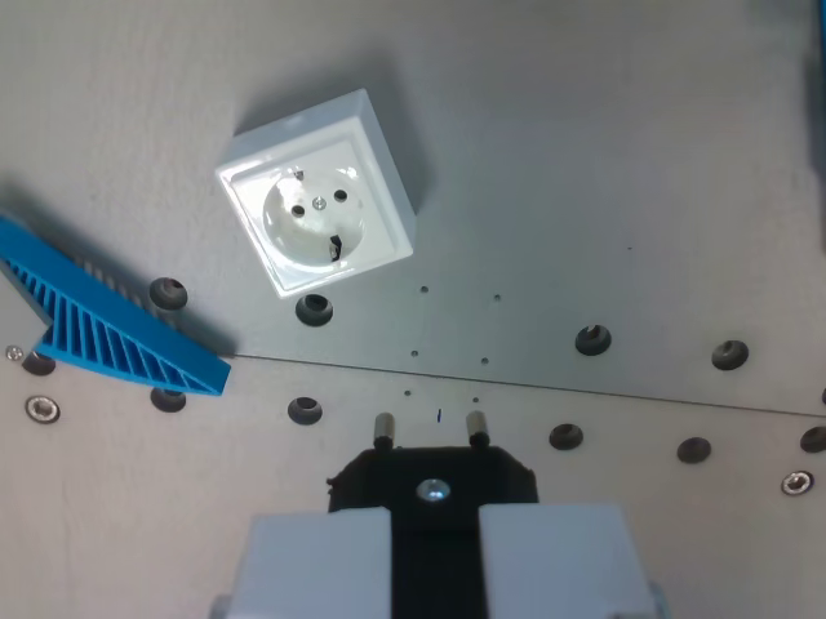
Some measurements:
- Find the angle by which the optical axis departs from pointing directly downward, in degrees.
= 29
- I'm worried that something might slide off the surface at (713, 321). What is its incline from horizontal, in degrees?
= 0
